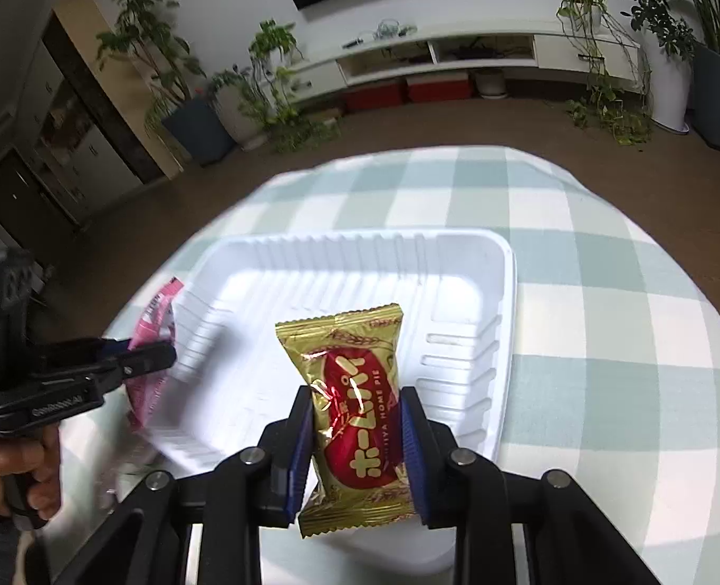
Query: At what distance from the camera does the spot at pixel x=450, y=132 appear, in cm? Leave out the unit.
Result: 127.2
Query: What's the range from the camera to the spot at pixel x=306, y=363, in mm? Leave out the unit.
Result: 113
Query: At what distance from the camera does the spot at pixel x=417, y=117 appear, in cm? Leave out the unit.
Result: 145.3
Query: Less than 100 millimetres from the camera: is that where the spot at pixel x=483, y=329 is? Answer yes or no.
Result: No.
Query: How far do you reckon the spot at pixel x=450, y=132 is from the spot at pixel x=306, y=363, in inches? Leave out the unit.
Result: 56.5
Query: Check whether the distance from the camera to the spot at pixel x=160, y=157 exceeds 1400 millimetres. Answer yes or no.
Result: Yes.
